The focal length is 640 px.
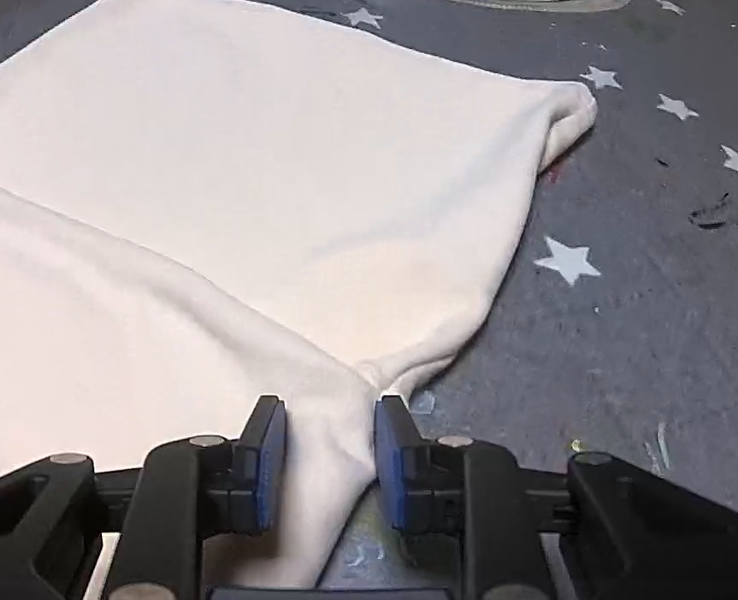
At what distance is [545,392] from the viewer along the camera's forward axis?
0.634 ft

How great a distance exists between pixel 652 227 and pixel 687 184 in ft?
0.15

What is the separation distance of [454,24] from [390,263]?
0.709ft

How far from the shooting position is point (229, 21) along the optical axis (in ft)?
1.05

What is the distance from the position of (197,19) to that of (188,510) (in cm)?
31.5

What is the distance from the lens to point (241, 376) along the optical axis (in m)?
0.17

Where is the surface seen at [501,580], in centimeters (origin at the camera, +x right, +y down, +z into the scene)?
(1.4, 3.0, 6.3)

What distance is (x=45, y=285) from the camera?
0.20 metres

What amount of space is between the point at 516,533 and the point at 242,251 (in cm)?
15.9

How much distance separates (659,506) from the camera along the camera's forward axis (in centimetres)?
7.6

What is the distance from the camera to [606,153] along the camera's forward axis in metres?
0.28

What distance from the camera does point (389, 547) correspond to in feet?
0.49

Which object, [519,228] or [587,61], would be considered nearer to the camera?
[519,228]

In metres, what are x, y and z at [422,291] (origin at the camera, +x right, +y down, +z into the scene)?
(0.017, -0.003, 0.201)

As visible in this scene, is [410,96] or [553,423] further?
[410,96]

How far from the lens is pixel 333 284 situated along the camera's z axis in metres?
0.20

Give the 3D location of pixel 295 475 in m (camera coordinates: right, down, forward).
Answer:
(-0.017, 0.042, 0.148)

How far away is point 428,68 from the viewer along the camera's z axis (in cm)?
29.8

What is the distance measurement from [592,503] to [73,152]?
244 mm

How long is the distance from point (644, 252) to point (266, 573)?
18.6cm

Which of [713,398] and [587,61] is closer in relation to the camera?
[713,398]

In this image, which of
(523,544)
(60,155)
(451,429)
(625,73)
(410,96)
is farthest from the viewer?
(625,73)

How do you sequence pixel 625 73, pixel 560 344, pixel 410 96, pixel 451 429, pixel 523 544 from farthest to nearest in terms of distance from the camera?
pixel 625 73, pixel 410 96, pixel 560 344, pixel 451 429, pixel 523 544
